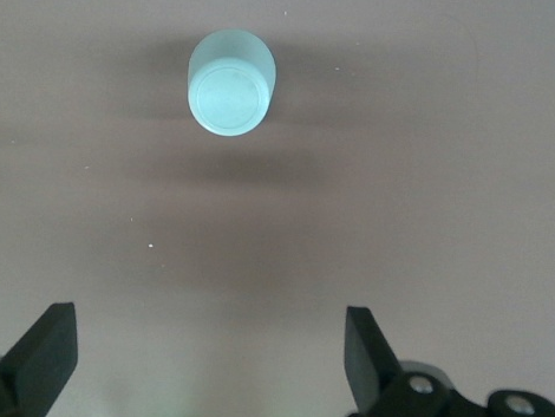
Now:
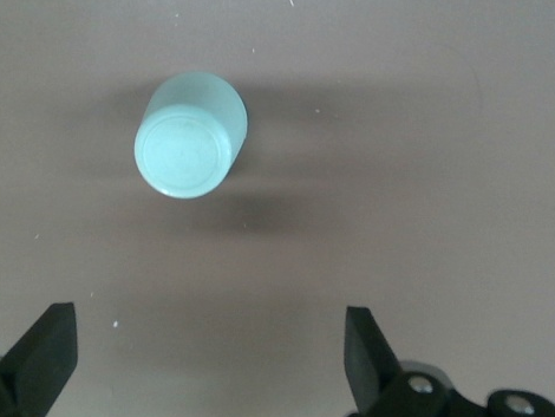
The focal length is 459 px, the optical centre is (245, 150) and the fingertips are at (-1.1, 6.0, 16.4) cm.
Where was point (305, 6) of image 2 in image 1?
out of view
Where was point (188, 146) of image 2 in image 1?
[234, 93]
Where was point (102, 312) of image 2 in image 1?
[140, 235]
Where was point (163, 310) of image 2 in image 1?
[192, 236]
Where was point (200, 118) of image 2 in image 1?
[245, 70]
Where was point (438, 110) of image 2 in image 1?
[441, 74]
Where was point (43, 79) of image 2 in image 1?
[100, 30]
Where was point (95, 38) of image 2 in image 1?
out of view
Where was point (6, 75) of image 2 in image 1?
[67, 24]
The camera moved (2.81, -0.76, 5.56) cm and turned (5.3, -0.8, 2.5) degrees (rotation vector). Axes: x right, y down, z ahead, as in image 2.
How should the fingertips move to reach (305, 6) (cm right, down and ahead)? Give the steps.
Same point in image 1: out of view, so can't triangulate
Depth ~ 31.5 cm
Right of the camera = (x - centre x) * depth / focal length = (305 - 245) * 31.5 / 459 = 4.1 cm
Down from the camera = (y - centre y) * depth / focal length = (6 - 150) * 31.5 / 459 = -9.9 cm
From the fingertips = (right, down, depth) - fingertips = (4.1, -9.9, 31.5) - (-1.1, 6.0, 16.4) = (5.2, -15.9, 15.1) cm
Is that point where the fingertips would close? no
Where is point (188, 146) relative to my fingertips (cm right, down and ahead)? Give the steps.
Same point in image 1: (234, 93)
Lens distortion: small
Without the rotation = (234, 93) rotated by (-5.3, 0.8, -2.5) degrees = (239, 136)
Parallax in x = 239 - 188 = 51 px
Pixels from centre = 239 - 245 = -6 px
Depth = (focal length * move right - pixels from centre * move ahead) / parallax = (459 * 2.81 - (-6) * 5.56) / 51 = (1289.79 - (-33.36)) / 51 = 1323.15 / 51 = 25.9 cm
Right of the camera = (x - centre x) * depth / focal length = (188 - 245) * 25.9 / 459 = -3.2 cm
Down from the camera = (y - centre y) * depth / focal length = (146 - 150) * 25.9 / 459 = -0.2 cm
From the fingertips = (right, down, depth) - fingertips = (-3.2, -0.2, 25.9) - (-1.1, 6.0, 16.4) = (-2.1, -6.2, 9.5) cm
Is that point where the fingertips would close? no
